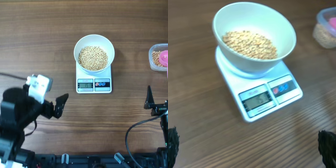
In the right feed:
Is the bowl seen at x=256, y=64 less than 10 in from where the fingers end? Yes.
